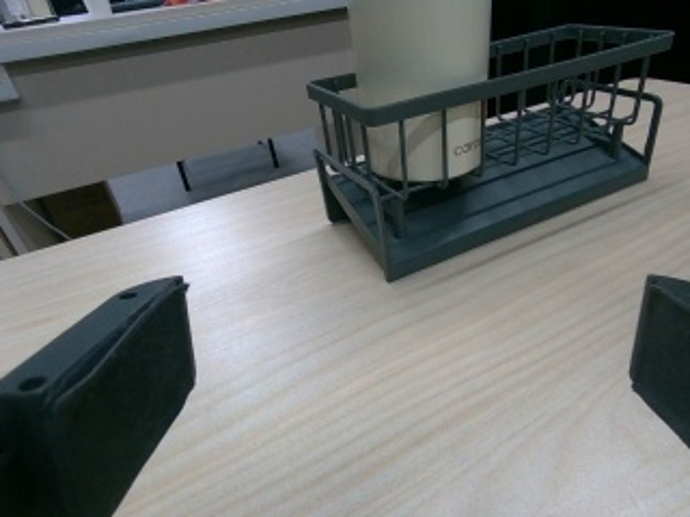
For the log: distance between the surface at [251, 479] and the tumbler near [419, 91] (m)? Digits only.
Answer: 0.206
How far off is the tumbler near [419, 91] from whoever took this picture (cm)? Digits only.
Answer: 25.3
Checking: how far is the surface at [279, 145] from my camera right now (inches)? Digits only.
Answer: 97.3
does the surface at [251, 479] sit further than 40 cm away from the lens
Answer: no
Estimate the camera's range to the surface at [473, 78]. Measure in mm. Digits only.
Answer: 257
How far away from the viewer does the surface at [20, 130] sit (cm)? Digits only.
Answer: 130.1
